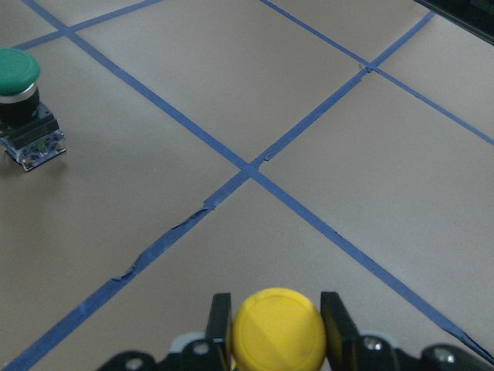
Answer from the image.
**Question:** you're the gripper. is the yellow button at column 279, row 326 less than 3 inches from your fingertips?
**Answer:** Yep.

